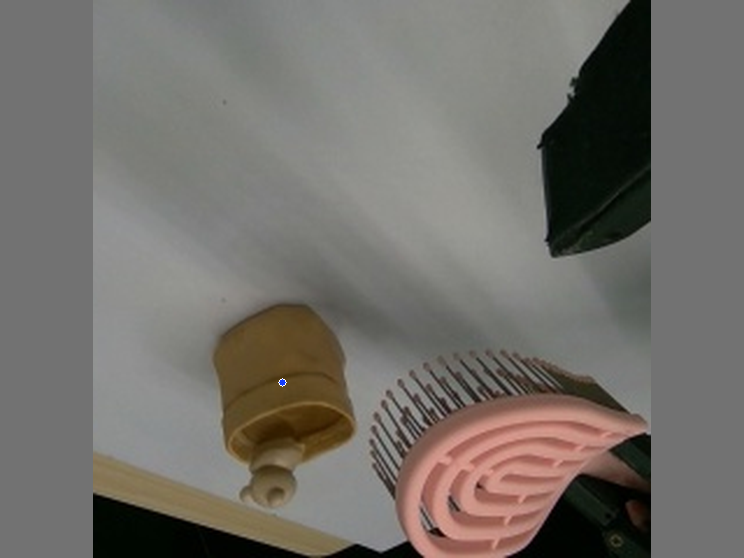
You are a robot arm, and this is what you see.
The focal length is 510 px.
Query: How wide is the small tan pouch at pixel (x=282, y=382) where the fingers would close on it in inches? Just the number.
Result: 2.9
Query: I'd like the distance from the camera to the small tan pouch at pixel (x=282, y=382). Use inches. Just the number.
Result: 11.0
